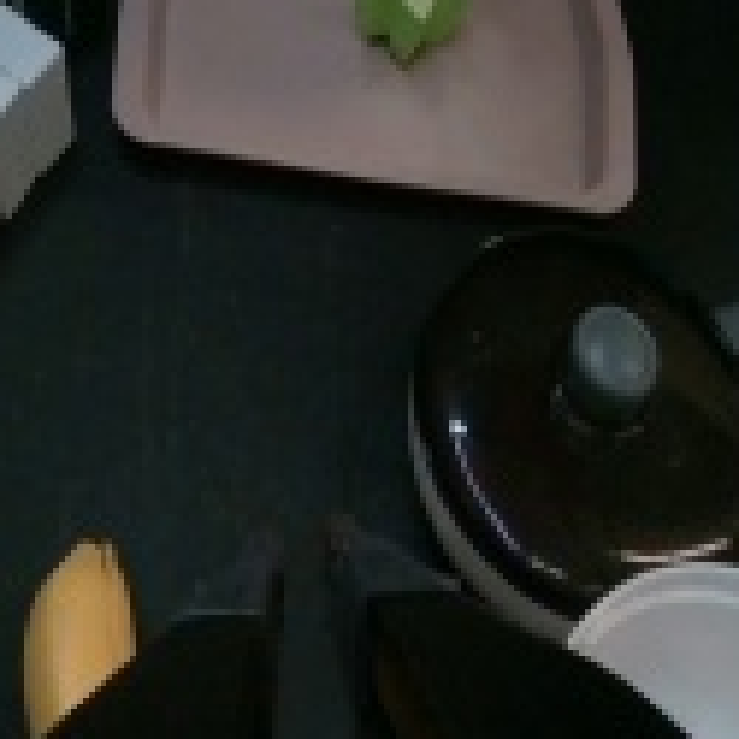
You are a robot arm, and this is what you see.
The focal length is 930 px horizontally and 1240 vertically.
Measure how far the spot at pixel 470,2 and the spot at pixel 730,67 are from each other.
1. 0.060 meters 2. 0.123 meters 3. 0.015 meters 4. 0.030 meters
2
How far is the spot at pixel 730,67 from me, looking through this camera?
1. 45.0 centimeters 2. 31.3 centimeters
1
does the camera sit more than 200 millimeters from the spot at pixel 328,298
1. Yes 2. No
1
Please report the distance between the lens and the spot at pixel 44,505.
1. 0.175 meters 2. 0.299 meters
2
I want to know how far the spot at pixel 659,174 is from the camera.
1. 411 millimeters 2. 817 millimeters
1
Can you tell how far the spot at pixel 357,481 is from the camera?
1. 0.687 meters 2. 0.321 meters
2
